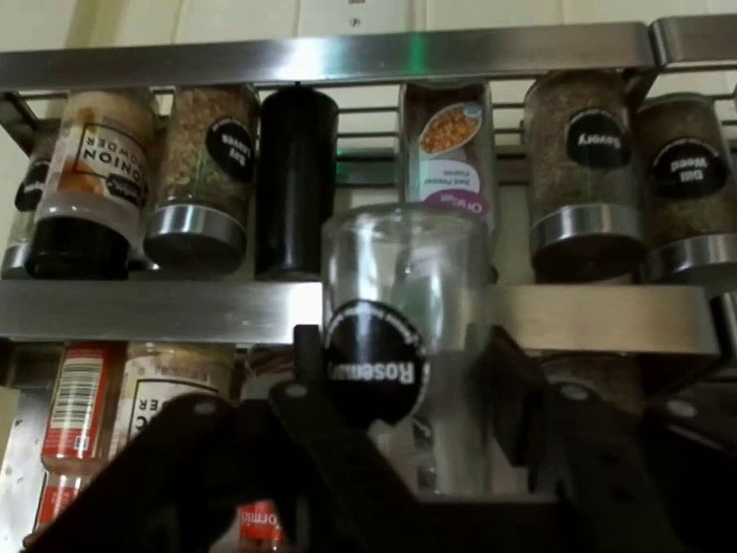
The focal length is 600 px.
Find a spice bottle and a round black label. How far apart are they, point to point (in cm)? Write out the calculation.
Spice bottle: at (584, 201), depth ≈ 23.9 cm
Round black label: at (598, 144), depth ≈ 24.6 cm
Offset across the image ≈ 2.6 cm
Depth offset = 24.6 - 23.9 = 0.7 cm
Straight-line distance = sqrt(offset across the image^2 + depth offset^2) = sqrt(2.6^2 + 0.7^2) = 2.7 cm
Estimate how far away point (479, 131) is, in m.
0.266
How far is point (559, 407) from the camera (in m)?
0.119
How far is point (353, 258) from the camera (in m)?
0.150
